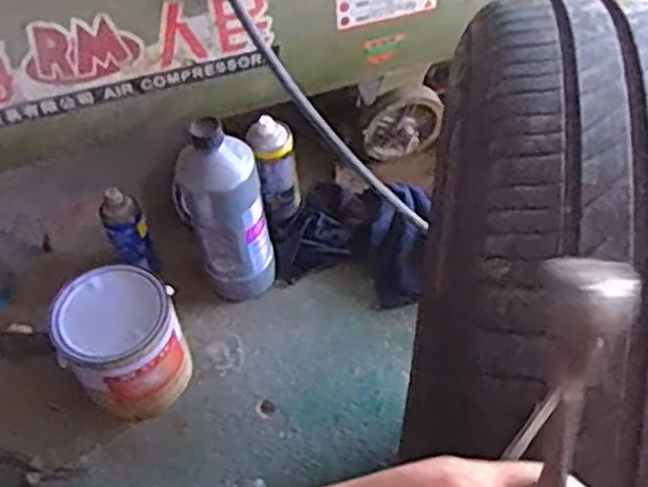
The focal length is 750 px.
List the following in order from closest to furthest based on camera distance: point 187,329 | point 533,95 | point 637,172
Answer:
point 637,172
point 533,95
point 187,329

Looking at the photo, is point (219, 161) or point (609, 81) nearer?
point (609, 81)

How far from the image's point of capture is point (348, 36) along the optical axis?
3.402 feet

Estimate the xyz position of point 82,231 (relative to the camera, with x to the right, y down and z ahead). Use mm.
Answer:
(-416, -20, 1297)

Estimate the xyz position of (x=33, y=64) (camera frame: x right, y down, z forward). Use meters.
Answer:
(-0.352, -0.216, 0.926)

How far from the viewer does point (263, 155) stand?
41.94 inches

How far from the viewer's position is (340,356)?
1.07m

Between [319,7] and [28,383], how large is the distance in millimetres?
683

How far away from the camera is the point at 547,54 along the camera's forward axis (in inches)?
18.03

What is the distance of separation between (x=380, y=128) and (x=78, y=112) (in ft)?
1.57

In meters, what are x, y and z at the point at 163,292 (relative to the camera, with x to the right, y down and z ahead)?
(-0.212, 0.065, 0.990)

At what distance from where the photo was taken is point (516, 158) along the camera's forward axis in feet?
1.35

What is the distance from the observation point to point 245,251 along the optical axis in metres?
1.08

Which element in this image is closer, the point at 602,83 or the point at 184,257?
the point at 602,83

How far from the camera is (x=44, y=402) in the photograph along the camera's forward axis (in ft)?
3.65

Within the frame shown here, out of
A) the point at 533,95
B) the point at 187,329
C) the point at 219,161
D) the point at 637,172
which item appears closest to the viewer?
the point at 637,172

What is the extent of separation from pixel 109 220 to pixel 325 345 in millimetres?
360

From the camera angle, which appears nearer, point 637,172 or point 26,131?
point 637,172

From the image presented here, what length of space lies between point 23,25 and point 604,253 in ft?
2.51

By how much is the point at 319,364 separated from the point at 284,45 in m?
0.44

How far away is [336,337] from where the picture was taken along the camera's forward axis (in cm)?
109.0

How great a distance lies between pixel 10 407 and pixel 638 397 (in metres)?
0.99

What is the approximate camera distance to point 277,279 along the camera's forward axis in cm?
115.6
